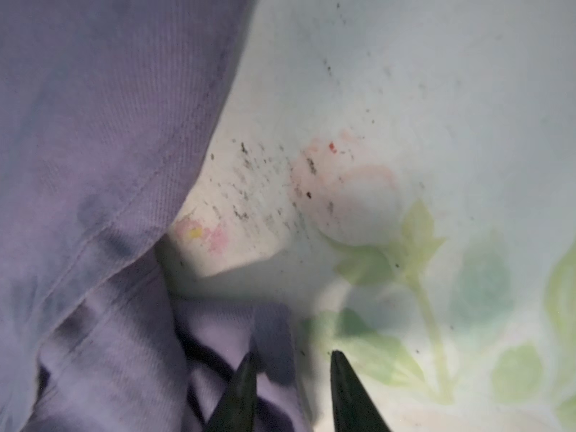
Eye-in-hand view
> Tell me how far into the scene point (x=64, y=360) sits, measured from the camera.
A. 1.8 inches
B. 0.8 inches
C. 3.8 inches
C
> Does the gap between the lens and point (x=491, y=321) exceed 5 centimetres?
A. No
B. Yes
B
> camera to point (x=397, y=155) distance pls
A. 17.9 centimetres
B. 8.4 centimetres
B
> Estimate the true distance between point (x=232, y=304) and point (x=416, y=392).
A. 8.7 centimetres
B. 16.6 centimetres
A
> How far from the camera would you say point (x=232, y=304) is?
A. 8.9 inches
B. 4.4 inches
B
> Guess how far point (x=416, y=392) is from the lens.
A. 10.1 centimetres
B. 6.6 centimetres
A
